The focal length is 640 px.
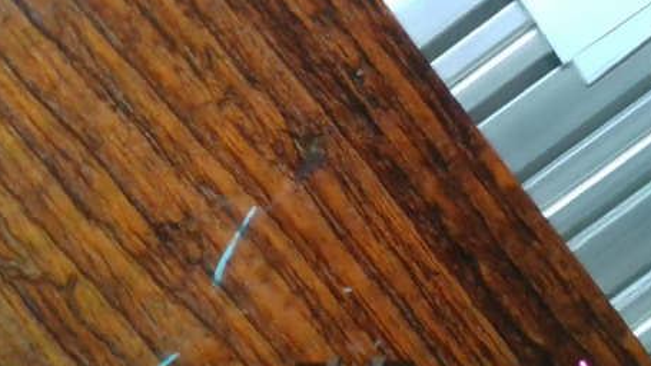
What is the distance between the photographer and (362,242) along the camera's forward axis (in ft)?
1.07

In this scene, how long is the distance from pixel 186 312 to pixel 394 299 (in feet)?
0.34

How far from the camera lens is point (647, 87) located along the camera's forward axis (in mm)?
321

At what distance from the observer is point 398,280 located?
0.33m

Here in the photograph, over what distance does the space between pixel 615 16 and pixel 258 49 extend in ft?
0.59

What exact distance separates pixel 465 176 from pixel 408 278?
0.196 ft

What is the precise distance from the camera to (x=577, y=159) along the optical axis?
0.32 metres

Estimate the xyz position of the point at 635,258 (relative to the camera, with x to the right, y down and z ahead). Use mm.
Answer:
(161, 39, 326)

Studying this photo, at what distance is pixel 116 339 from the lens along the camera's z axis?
33.3cm

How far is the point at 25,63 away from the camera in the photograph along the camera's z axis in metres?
0.32

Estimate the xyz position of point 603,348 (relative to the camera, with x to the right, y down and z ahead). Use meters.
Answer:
(0.145, 0.086, 0.329)

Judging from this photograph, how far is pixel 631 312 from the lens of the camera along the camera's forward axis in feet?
1.08

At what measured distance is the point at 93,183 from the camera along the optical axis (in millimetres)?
328

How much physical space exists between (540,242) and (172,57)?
8.11 inches

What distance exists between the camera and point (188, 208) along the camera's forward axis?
0.33m

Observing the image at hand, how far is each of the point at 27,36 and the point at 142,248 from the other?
0.377 ft

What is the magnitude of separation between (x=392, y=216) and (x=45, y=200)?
0.17m

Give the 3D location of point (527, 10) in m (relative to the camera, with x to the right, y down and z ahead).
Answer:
(0.101, -0.086, 0.319)
